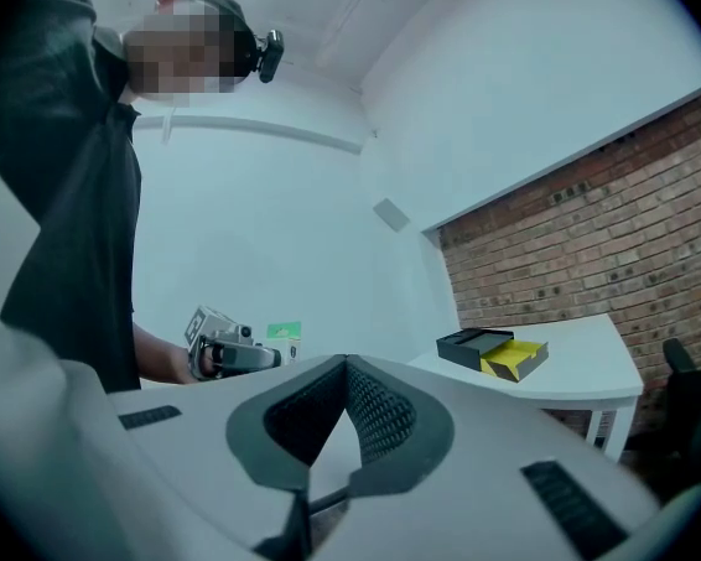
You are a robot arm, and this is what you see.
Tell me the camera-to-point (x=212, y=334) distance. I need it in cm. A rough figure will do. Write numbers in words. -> Twenty-four centimetres
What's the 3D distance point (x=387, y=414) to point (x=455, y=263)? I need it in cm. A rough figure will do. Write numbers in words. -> One hundred twenty-three centimetres
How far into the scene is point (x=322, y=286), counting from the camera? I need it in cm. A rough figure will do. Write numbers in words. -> Ninety-two centimetres
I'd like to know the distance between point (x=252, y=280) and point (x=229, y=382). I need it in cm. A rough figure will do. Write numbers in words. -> Eighty centimetres
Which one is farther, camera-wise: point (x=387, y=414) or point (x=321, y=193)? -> Point (x=321, y=193)
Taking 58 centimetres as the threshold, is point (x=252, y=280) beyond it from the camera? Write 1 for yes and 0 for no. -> 1
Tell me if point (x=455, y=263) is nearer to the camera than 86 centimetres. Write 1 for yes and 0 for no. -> 0
